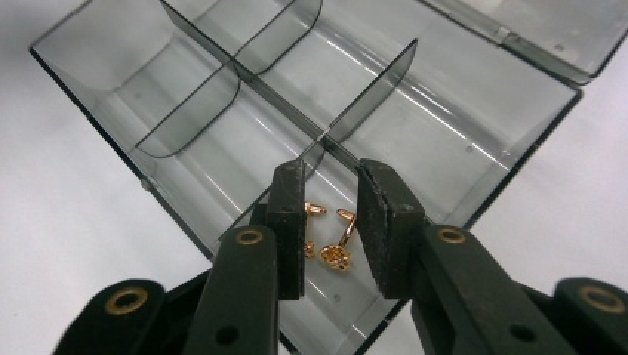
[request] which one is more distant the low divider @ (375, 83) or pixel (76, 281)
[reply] pixel (76, 281)
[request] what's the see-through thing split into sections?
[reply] a clear plastic organizer box
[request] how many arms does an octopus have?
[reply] eight
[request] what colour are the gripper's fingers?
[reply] black
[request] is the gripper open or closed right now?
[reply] open, partly
